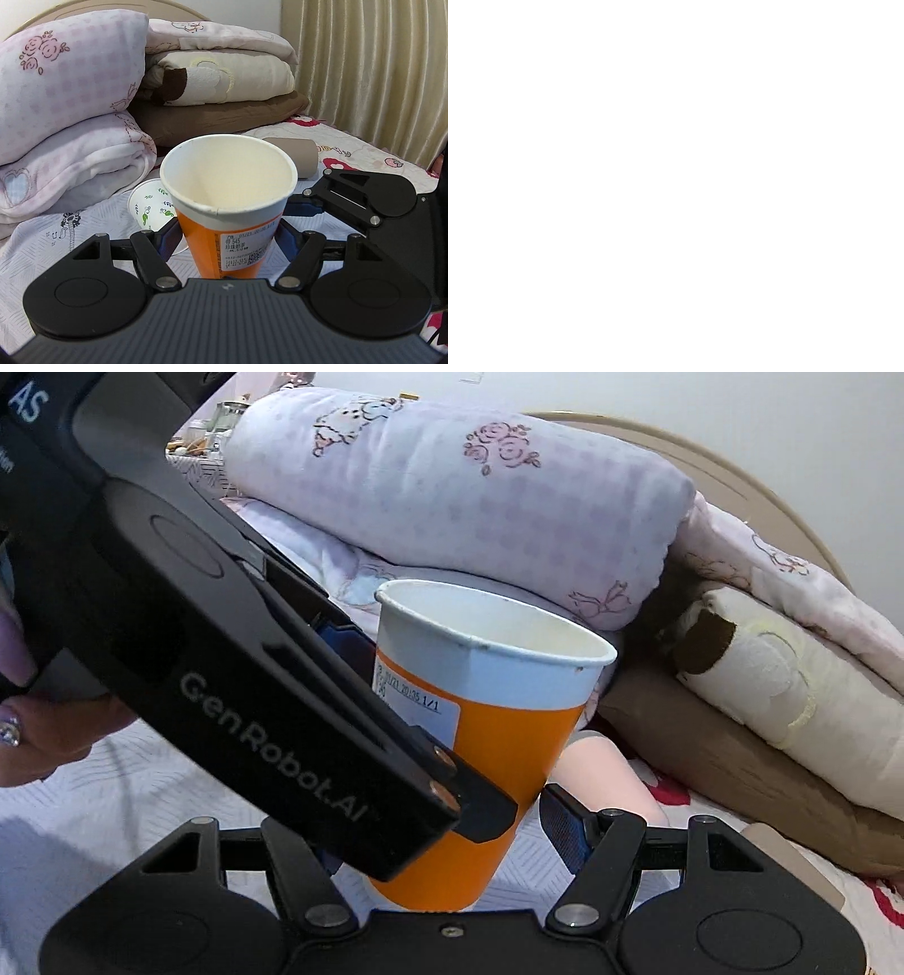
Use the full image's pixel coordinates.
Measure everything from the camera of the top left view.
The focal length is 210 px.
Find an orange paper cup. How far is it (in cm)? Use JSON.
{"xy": [228, 224], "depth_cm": 9.7}
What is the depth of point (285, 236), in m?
0.115
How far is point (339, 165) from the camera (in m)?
0.505
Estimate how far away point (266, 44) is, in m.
0.580
